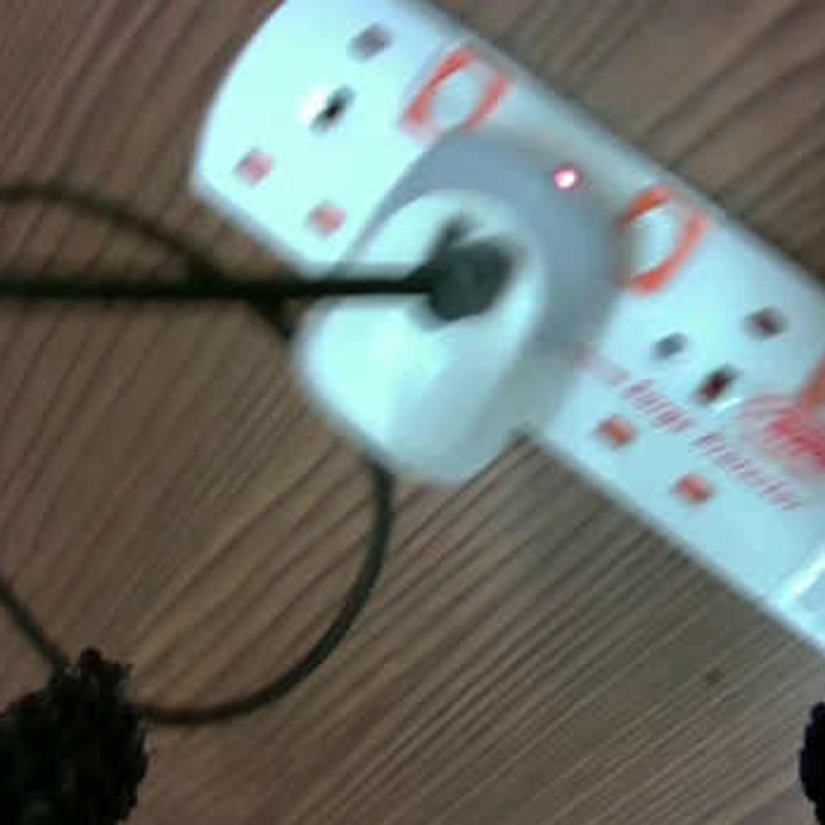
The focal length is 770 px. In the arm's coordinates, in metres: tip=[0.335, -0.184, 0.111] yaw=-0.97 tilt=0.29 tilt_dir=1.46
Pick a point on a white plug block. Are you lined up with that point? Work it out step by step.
White plug block: at (738, 404)
Where the gripper would land: (579, 475)
Offset right in the picture ≈ 0.035 m
Offset up in the picture ≈ 0.020 m
Picture right, in the arm's axes = (cos(yaw), sin(yaw)) = (cos(-0.97), sin(-0.97)) = (0.565, -0.825)
Picture up, in the arm's axes = (-sin(yaw), cos(yaw)) = (0.825, 0.565)
Move = offset right · picture right + offset up · picture up = 0.035 · (0.565, -0.825) + 0.020 · (0.825, 0.565) = (0.036, -0.018) m
Goal = tip + move = (0.335, -0.184) + (0.036, -0.018) = (0.371, -0.202) m
Distance to move = √(0.036² + (-0.018)²) = 0.040 m
Lined up (within 0.02 m)? 0.040 ≥ 0.02, so no
